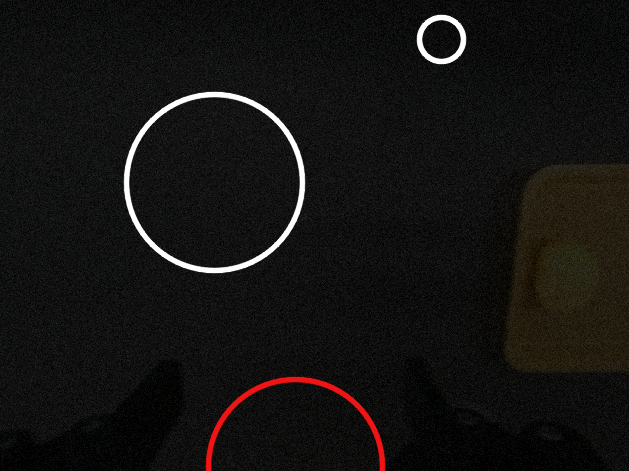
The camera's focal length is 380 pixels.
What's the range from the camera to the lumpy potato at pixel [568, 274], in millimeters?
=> Estimated at 433 mm.
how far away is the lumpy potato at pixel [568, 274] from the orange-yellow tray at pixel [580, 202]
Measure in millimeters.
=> 95 mm or so.
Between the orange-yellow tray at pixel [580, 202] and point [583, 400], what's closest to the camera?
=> The orange-yellow tray at pixel [580, 202] is nearer the lens.
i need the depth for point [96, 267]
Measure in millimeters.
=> 486 mm from the camera.
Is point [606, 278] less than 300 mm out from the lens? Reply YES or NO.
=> NO
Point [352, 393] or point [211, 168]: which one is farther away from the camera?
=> It would be point [352, 393].
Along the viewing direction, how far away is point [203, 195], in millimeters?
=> It's about 463 mm away.
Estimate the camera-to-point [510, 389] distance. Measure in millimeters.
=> 527 mm, roughly.
